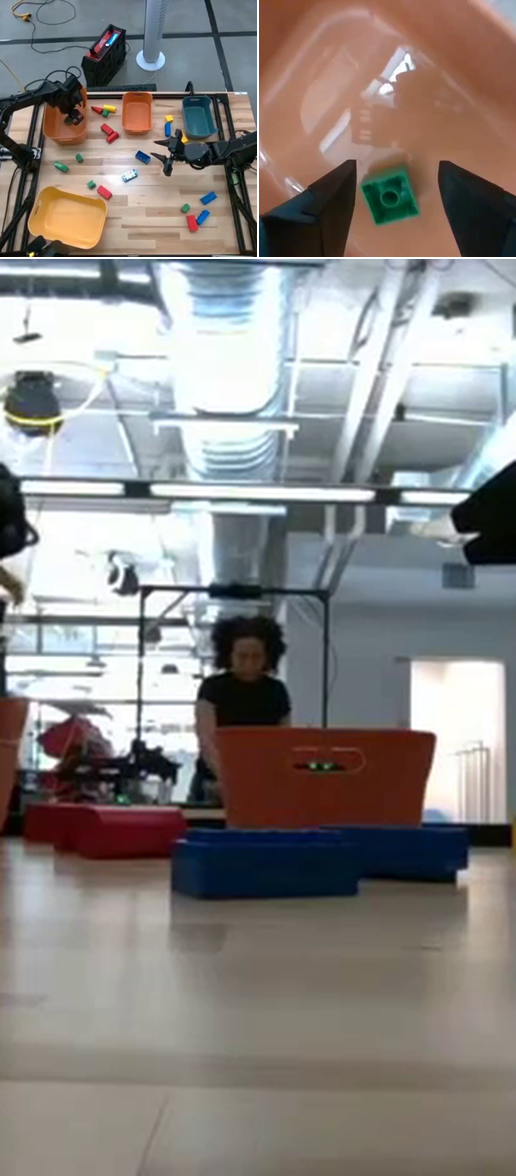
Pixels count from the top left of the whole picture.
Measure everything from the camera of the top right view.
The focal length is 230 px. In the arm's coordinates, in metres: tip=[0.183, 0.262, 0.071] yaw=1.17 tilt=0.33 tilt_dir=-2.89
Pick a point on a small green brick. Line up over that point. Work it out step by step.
Small green brick: pixel (390, 201)
Going straight down, the gripper lands at: (410, 149)
Offset right in the picture ≈ -0.011 m
Offset up in the picture ≈ -0.033 m
Picture right, in the arm's axes = (cos(yaw), sin(yaw)) = (cos(1.17), sin(1.17)) = (0.390, 0.921)
Picture up, in the arm's axes = (-sin(yaw), cos(yaw)) = (-0.921, 0.390)
Move = offset right · picture right + offset up · picture up = -0.011 · (0.390, 0.921) + (-0.033) · (-0.921, 0.390) = (0.026, -0.023) m
Goal = tip + move = (0.183, 0.262) + (0.026, -0.023) = (0.209, 0.239) m
Distance to move = √(0.026² + (-0.023)²) = 0.035 m
Lined up already (within 0.02 m)? 0.035 ≥ 0.02, so no
